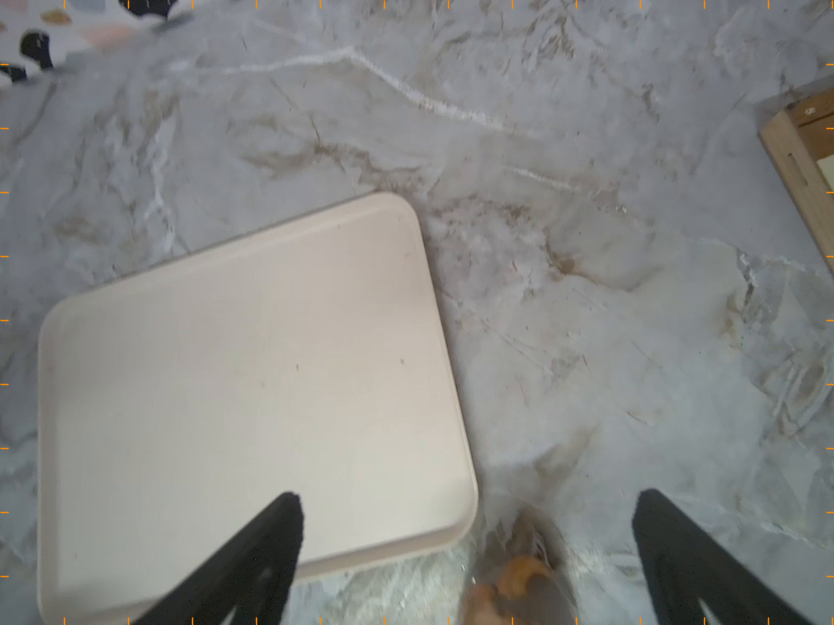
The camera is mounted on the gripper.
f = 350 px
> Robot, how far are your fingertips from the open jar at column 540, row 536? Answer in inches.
About 7.7 in.
